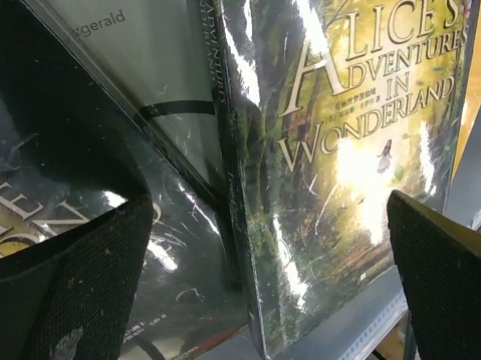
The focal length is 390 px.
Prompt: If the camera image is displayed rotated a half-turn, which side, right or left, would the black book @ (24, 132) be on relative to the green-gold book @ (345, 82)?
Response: right

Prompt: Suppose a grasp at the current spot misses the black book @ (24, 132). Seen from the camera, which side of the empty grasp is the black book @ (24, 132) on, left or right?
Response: left

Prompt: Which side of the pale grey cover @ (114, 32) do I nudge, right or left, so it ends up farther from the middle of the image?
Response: right

